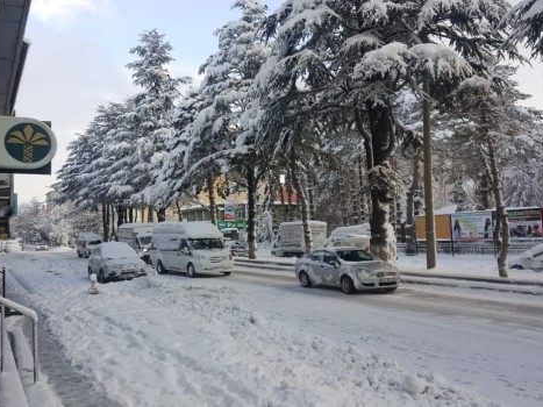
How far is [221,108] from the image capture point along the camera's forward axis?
110 ft

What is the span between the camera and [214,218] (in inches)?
1540

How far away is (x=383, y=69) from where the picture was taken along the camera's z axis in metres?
18.3

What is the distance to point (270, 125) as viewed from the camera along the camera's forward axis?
942 inches

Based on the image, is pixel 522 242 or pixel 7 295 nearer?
pixel 7 295

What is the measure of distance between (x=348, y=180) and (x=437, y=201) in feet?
77.4

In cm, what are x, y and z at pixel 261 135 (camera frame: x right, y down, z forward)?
(-51, -330, 2528)

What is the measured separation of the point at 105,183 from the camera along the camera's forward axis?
51838 mm

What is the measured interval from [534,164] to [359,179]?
46.3 feet

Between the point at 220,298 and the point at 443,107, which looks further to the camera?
the point at 443,107

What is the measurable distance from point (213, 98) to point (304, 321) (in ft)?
83.3

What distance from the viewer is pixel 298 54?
2095 centimetres

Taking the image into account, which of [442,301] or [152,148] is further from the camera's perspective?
[152,148]

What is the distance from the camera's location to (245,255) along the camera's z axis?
137 ft

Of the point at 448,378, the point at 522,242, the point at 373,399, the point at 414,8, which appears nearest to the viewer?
the point at 373,399

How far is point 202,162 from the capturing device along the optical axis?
3359cm

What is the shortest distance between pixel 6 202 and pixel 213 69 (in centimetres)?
1668

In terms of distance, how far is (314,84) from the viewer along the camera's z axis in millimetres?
23427

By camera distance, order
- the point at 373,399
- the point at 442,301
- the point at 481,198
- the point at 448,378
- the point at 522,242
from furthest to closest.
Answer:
the point at 481,198 → the point at 522,242 → the point at 442,301 → the point at 448,378 → the point at 373,399

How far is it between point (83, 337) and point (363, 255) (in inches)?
407

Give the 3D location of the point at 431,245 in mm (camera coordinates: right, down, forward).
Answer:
(7183, 1902, 23536)

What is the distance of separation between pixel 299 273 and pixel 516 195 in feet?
112

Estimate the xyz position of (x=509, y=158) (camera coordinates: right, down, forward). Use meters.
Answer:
(16.42, -3.09, 36.34)
